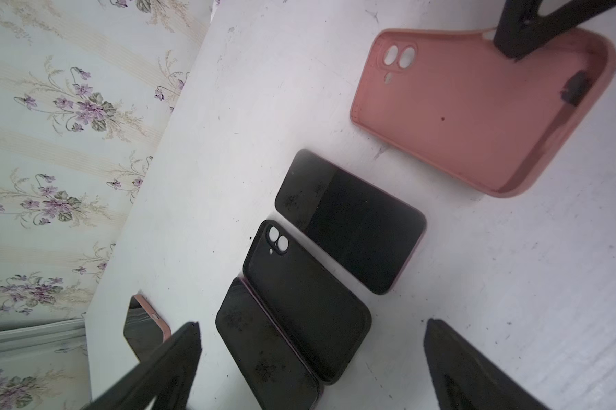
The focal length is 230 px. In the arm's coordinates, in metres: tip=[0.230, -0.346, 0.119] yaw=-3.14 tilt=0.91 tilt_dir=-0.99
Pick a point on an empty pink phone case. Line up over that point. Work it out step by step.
Empty pink phone case: at (470, 106)
Where the gripper would land: (395, 301)
Offset right in the picture ≈ 0.068 m
Offset up in the picture ≈ 0.123 m
Picture right, in the arm's axes = (cos(yaw), sin(yaw)) = (cos(-3.14), sin(-3.14)) = (-1.000, -0.002)
Picture up, in the arm's axes = (-sin(yaw), cos(yaw)) = (0.002, -1.000)
Move = offset right * picture right + offset up * picture up = 0.068 * (-1.000, -0.002) + 0.123 * (0.002, -1.000) = (-0.068, -0.123) m
Target = tip + move = (0.230, -0.346) + (-0.068, -0.123) = (0.162, -0.469) m
Length of the move = sqrt((-0.068)^2 + (-0.123)^2) = 0.141 m
Lined up to begin with (within 0.02 m)? 0.141 >= 0.02, so no
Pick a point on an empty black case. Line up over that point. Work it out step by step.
Empty black case: at (306, 302)
Where the gripper would land: (395, 301)
Offset right in the picture ≈ -0.083 m
Offset up in the picture ≈ -0.006 m
Picture right, in the arm's axes = (cos(yaw), sin(yaw)) = (cos(-3.14), sin(-3.14)) = (-1.000, -0.002)
Picture up, in the arm's axes = (-sin(yaw), cos(yaw)) = (0.002, -1.000)
Move = offset right * picture right + offset up * picture up = -0.083 * (-1.000, -0.002) + (-0.006) * (0.002, -1.000) = (0.083, 0.006) m
Target = tip + move = (0.230, -0.346) + (0.083, 0.006) = (0.313, -0.340) m
Length of the move = sqrt(0.083^2 + 0.006^2) = 0.083 m
Lined up to begin with (within 0.02 m)? 0.083 >= 0.02, so no
